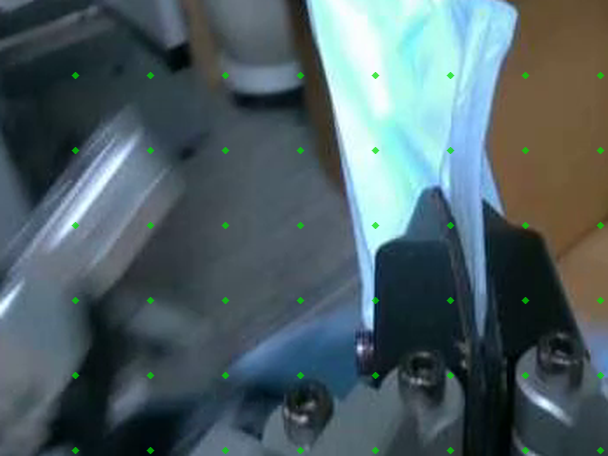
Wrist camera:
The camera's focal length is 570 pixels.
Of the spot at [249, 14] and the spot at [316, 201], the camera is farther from the spot at [249, 14].
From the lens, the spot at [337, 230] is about 1.066 m away.
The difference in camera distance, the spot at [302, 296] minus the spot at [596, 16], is 0.216 m.
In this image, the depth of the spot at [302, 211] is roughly 1.137 m.
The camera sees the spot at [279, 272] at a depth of 1.015 m.
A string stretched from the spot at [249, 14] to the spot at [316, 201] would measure 0.502 m.
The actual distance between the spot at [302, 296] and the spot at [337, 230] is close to 0.153 m.
